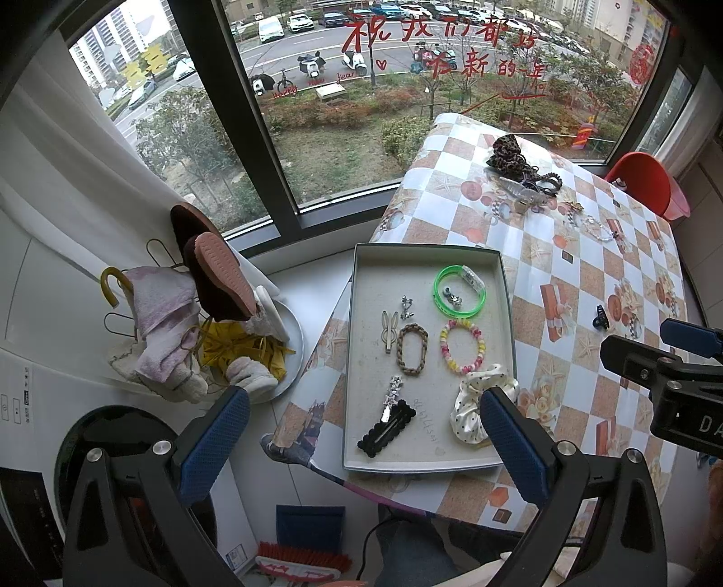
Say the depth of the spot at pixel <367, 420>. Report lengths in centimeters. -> Roughly 32.5 cm
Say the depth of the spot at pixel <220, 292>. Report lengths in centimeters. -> Roughly 47.3 cm
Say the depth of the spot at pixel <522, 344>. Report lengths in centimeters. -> Roughly 34.9 cm
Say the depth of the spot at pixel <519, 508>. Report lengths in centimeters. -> Roughly 26.4 cm
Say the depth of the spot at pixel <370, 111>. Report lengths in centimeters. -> Roughly 61.7 cm
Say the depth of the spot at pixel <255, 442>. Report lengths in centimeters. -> Roughly 83.8 cm
